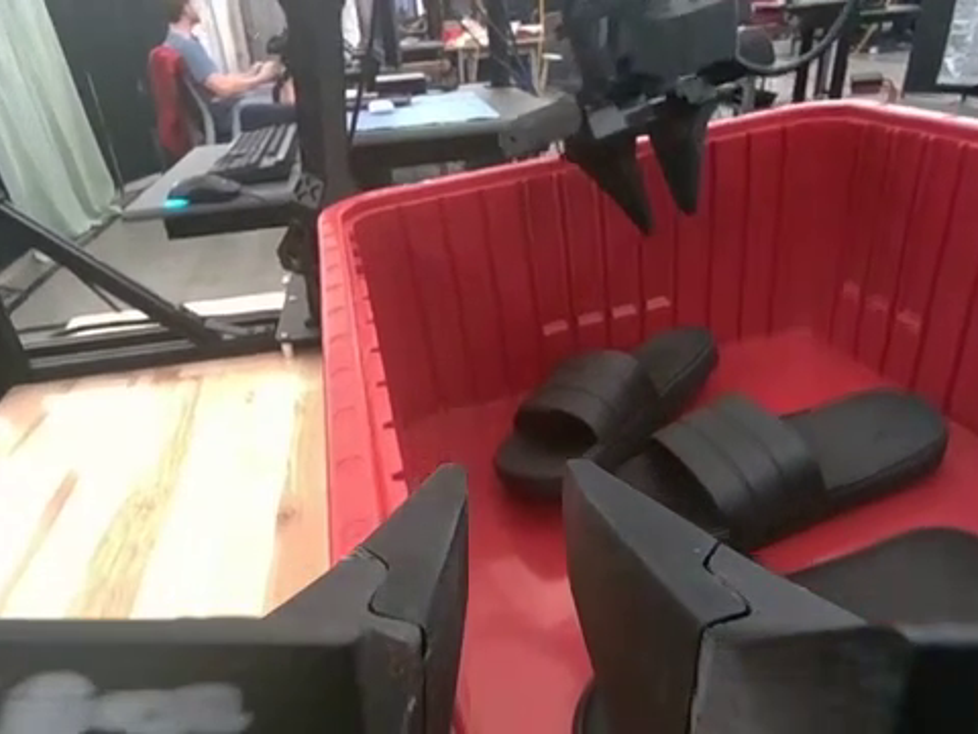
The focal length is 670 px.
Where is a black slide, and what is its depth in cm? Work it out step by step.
Position in the image: (612, 394)
Edges: (563, 361), (640, 445)
Size in the image = sqrt((640 - 563)^2 + (445 - 361)^2) = 114 px
True size ≈ 8.5 cm
Distance from the camera = focal length * true size / size in the image = 670 * 8.5 / 114 = 50.0 cm
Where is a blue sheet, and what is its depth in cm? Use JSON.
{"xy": [408, 119], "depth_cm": 116.7}
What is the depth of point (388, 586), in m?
0.065
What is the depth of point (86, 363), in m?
0.729
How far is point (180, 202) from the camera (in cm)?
111.7
